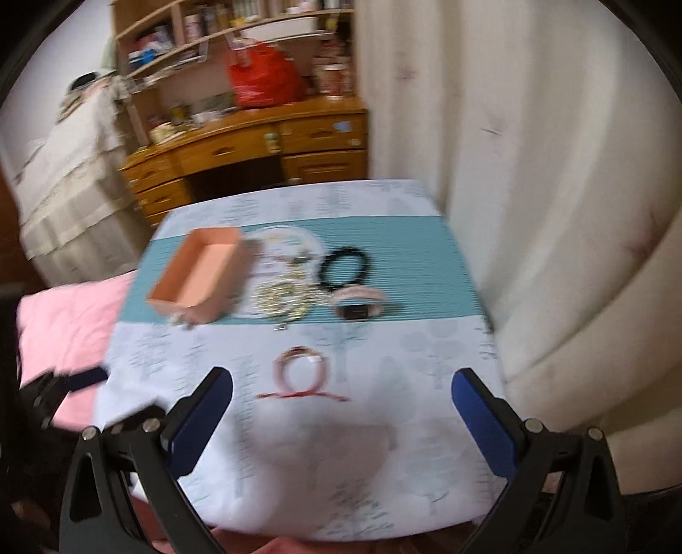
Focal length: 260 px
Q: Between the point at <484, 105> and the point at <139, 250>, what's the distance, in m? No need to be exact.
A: 1.61 m
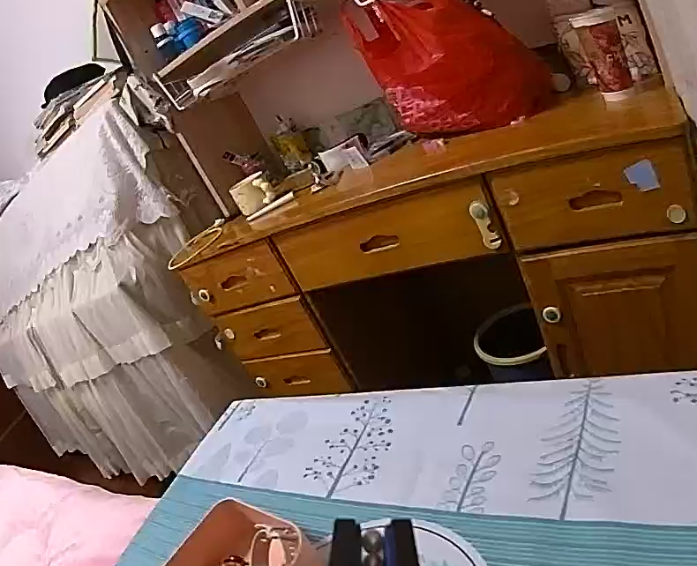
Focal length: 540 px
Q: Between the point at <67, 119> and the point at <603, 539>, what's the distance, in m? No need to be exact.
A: 1.78 m
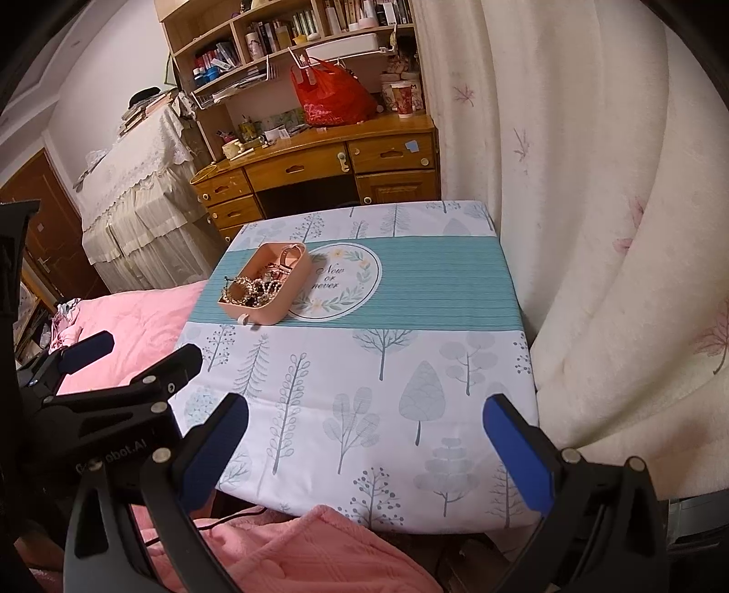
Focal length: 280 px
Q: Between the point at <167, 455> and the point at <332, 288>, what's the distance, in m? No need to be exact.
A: 0.45 m
